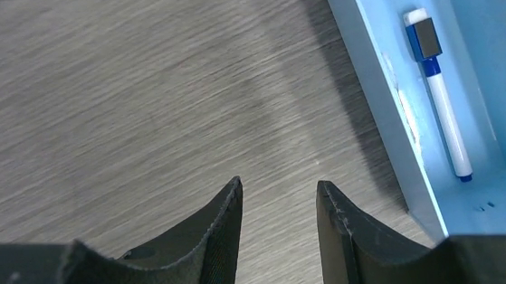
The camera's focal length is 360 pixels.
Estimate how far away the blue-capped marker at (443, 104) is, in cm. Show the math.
Physical span ≈ 11.2 cm
Endpoints: (414, 10), (467, 181)
Apparent span = sqrt((467 - 414)^2 + (181 - 10)^2) = 179 px
Depth = focal length * physical span / apparent span = 360 * 11.2 / 179 = 22.5 cm
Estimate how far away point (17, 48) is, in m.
0.212
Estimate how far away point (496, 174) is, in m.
0.228
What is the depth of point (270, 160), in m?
0.228
